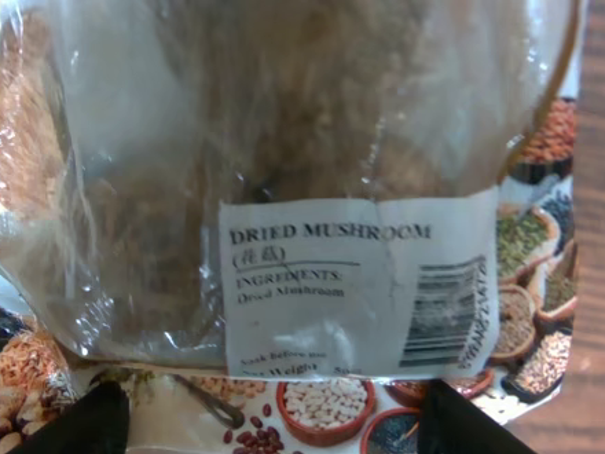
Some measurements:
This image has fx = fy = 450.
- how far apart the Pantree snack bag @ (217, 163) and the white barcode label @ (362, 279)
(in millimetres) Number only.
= 29
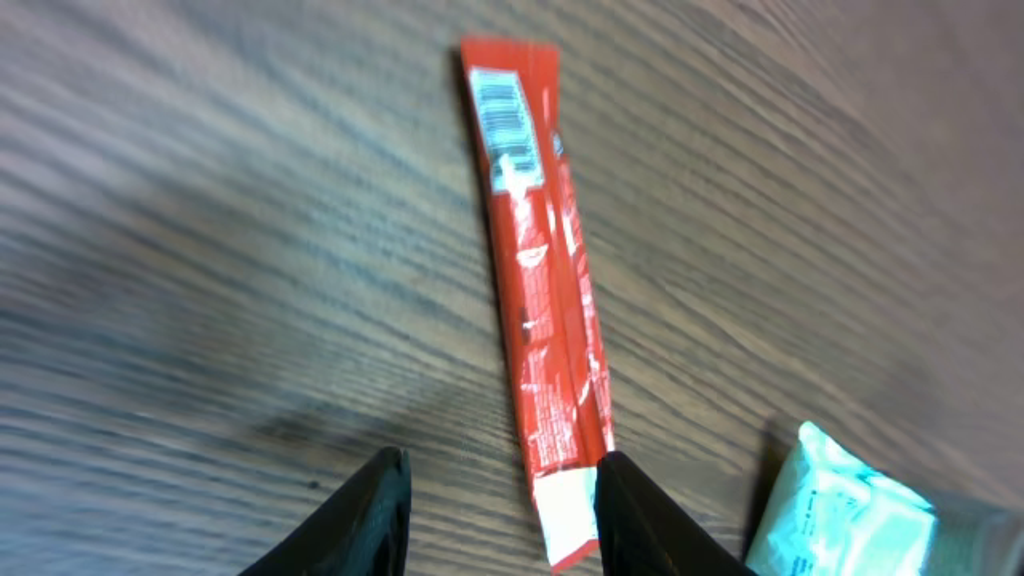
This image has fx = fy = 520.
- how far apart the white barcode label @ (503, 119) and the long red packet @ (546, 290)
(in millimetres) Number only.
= 48
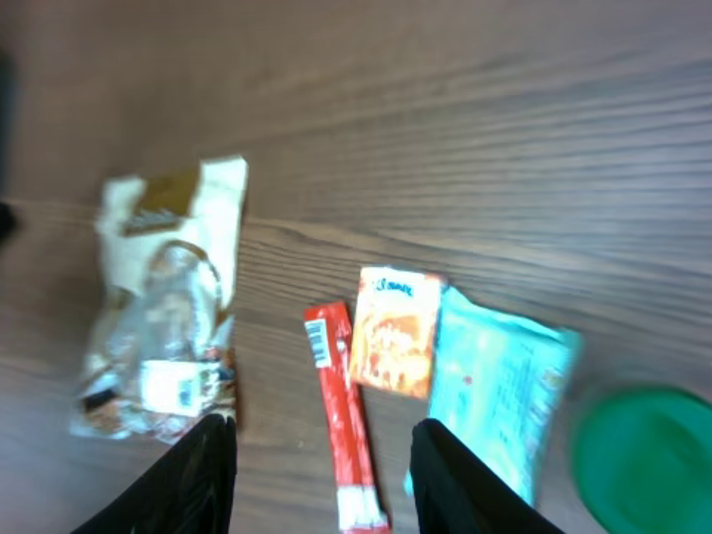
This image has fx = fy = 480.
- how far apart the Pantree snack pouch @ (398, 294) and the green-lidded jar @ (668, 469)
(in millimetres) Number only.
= 162
